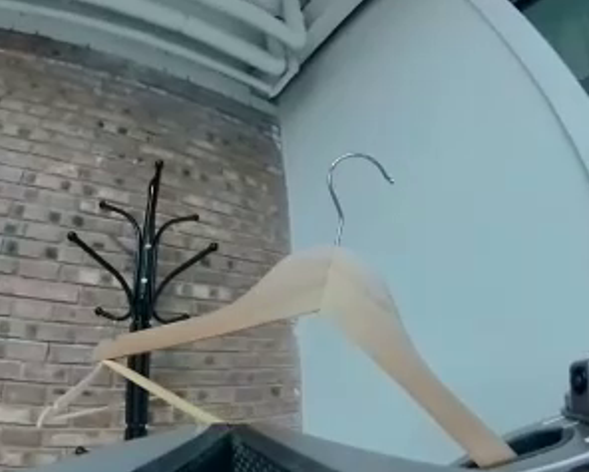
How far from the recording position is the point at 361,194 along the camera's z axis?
1.14 m

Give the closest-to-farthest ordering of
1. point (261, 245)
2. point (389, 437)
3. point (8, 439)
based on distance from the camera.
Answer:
point (8, 439)
point (389, 437)
point (261, 245)

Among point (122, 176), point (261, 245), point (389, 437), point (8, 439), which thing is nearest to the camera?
point (8, 439)

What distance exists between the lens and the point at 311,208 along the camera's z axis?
1298 mm

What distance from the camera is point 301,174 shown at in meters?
1.40

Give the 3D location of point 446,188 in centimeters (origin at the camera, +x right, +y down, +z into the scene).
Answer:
(46.4, -15.1, 91.8)

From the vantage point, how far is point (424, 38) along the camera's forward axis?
106.9 cm

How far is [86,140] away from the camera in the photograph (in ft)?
2.85

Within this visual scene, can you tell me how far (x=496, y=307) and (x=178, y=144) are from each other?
1.18m

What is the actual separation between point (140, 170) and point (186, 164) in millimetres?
192

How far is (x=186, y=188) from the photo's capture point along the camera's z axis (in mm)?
1066

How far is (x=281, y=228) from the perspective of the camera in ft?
4.32

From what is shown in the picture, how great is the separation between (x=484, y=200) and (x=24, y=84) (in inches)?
60.65

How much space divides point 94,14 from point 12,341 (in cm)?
123.2

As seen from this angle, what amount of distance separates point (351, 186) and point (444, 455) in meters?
0.94

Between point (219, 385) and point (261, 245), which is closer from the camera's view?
point (219, 385)

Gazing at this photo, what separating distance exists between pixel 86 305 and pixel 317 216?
923 millimetres

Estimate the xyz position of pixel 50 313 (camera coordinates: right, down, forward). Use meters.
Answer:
(-0.643, 0.193, 0.613)

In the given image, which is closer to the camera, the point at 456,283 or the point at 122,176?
the point at 456,283

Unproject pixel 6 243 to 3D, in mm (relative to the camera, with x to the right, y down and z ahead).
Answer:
(-776, -7, 592)

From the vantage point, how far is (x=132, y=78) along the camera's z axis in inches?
43.31

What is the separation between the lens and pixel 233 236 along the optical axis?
1.13 meters

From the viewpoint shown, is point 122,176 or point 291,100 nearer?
point 122,176
